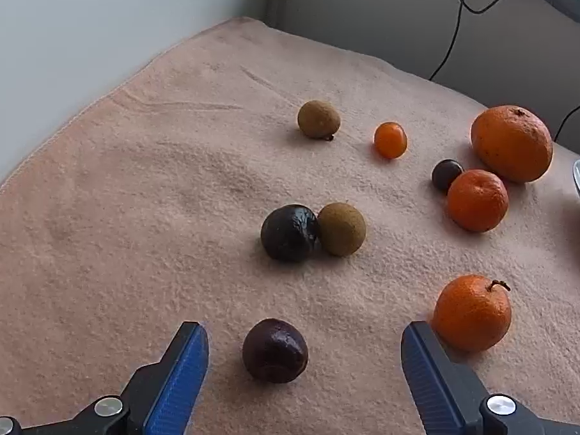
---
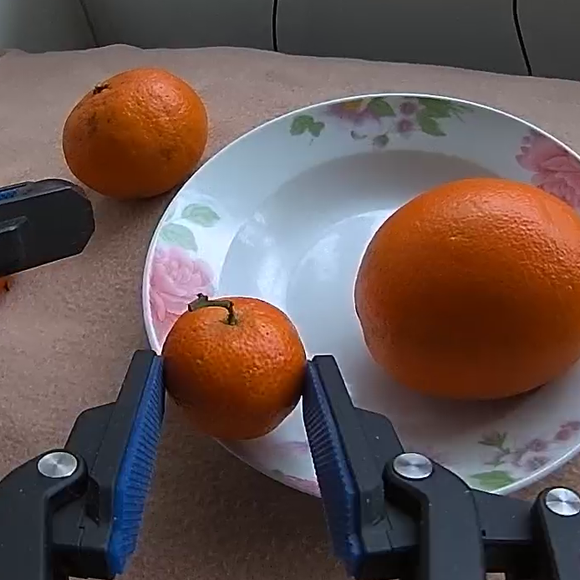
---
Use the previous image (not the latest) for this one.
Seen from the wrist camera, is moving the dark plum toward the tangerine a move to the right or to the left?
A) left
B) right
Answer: B
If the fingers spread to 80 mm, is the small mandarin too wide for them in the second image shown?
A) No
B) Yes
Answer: A
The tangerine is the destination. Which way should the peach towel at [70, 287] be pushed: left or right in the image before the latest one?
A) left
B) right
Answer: B
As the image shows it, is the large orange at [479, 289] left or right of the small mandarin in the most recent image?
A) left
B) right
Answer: B
